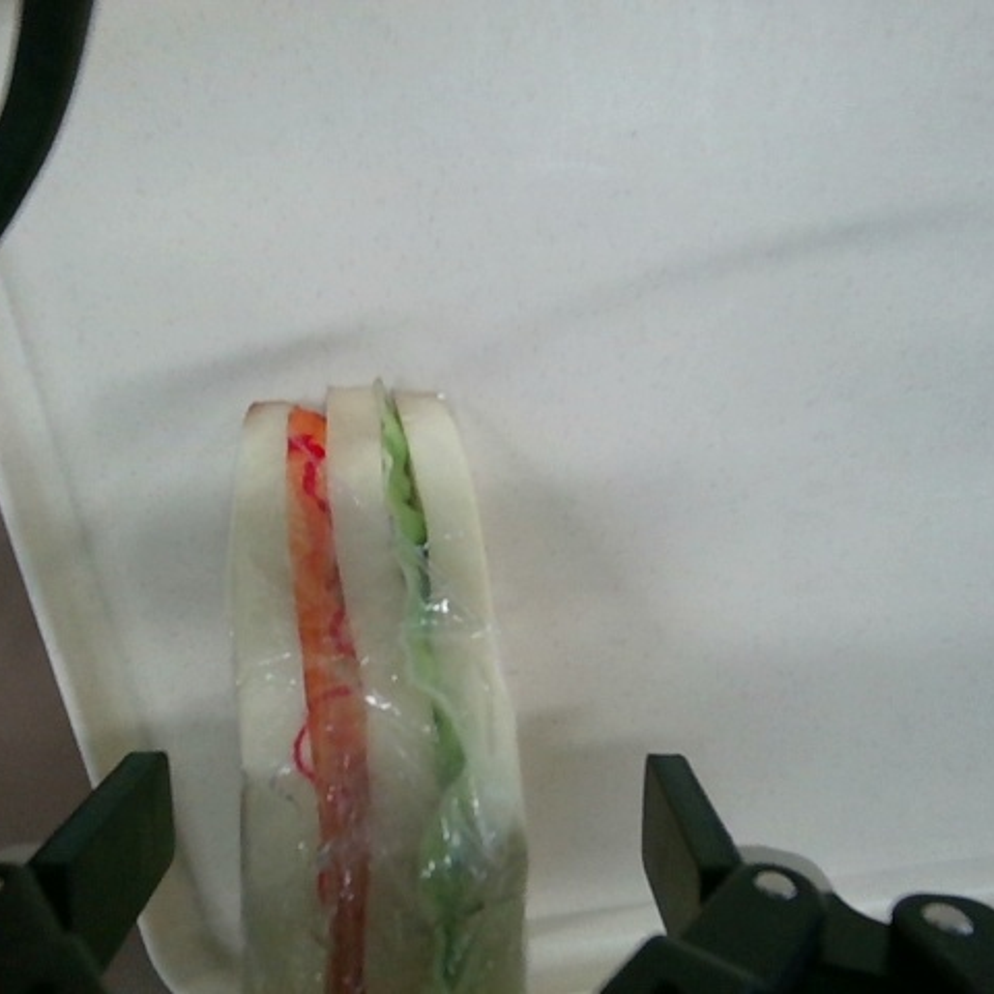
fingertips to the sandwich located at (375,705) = 3.3 centimetres
